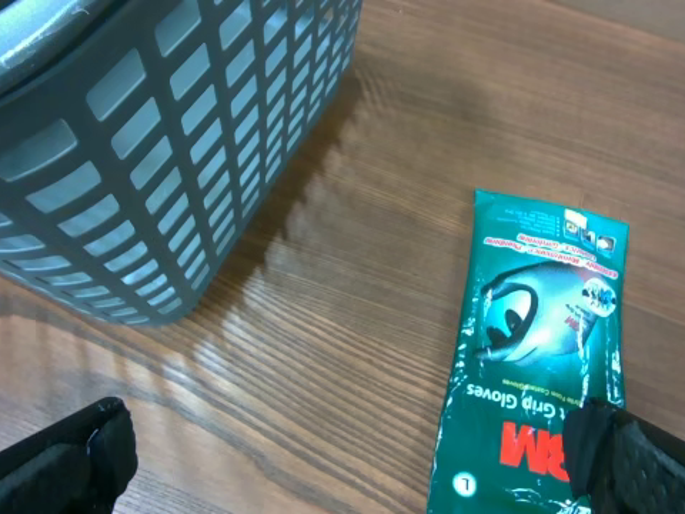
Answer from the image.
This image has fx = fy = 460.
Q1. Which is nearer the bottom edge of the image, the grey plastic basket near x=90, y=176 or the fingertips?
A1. the fingertips

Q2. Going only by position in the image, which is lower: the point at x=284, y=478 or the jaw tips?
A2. the point at x=284, y=478

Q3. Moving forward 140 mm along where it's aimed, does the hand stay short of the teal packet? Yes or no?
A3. yes

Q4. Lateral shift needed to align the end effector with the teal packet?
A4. 139 mm right

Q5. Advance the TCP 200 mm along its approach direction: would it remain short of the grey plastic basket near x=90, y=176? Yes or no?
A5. no

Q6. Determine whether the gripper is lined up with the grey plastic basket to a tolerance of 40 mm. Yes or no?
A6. no

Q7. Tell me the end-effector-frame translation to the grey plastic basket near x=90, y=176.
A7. 98 mm left, 24 mm up and 96 mm forward

